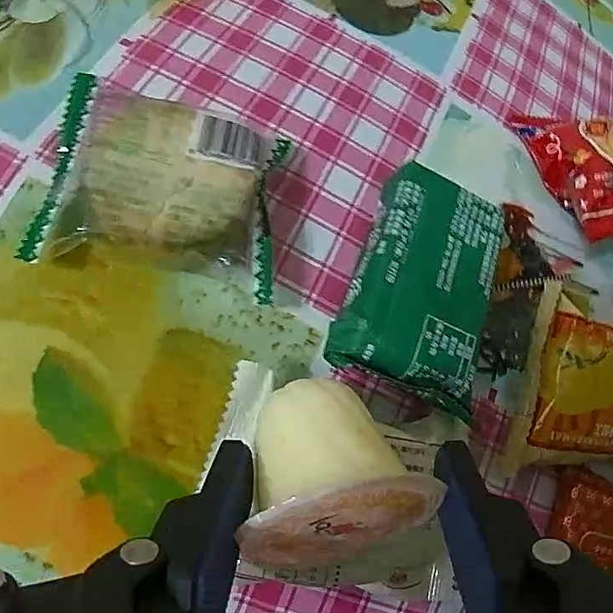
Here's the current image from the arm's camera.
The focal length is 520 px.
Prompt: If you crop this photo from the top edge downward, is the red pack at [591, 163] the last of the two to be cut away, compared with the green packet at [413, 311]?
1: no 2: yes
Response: 1

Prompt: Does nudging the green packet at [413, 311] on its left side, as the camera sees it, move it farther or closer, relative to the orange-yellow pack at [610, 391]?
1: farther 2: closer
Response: 2

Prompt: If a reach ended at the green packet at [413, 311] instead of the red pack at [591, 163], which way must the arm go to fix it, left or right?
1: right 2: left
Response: 1

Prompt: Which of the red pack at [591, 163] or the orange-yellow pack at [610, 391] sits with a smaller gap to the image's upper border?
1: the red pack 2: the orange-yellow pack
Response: 1

